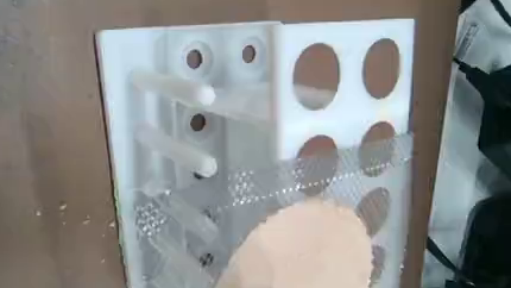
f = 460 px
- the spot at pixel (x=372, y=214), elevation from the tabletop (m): 0.10
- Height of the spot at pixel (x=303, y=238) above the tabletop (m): 0.10
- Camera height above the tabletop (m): 0.22
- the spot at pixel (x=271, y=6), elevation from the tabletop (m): 0.00
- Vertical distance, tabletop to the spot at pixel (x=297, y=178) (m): 0.10
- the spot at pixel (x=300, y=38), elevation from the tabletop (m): 0.10
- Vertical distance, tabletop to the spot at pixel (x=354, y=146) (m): 0.10
